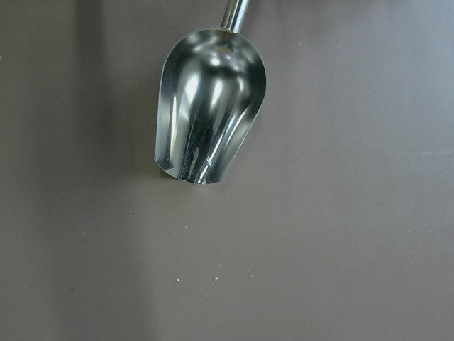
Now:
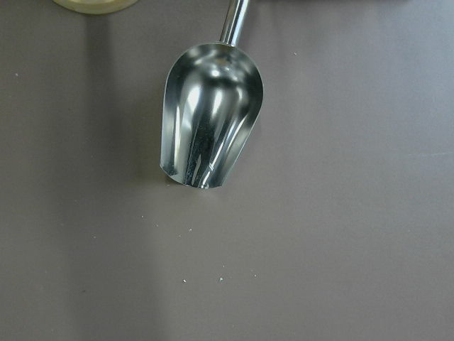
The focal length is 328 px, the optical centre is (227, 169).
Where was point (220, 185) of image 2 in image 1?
[218, 180]
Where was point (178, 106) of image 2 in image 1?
[175, 96]
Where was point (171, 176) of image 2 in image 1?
[166, 170]
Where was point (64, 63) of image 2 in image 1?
[52, 46]
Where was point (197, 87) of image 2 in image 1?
[196, 75]
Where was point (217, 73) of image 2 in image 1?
[217, 62]
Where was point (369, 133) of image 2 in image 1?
[373, 129]
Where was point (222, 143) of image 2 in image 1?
[221, 136]
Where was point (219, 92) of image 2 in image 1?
[219, 82]
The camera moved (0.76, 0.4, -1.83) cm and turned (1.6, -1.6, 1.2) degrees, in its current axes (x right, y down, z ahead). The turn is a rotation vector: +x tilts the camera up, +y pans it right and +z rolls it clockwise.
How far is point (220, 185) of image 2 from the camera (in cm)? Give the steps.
In image 1: (218, 180)
Lens distortion: small
Without the rotation = (218, 180) rotated by (-1.6, 1.6, -1.2) degrees = (227, 189)
Disparity in x = 227 - 220 = 7 px, too small to triangulate
Depth ≈ 34.4 cm
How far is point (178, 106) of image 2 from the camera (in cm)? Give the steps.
In image 1: (175, 96)
Lens distortion: small
Without the rotation = (175, 96) rotated by (-1.6, 1.6, -1.2) degrees = (183, 107)
Disparity in x = 183 - 178 = 5 px, too small to triangulate
Depth ≈ 32.6 cm
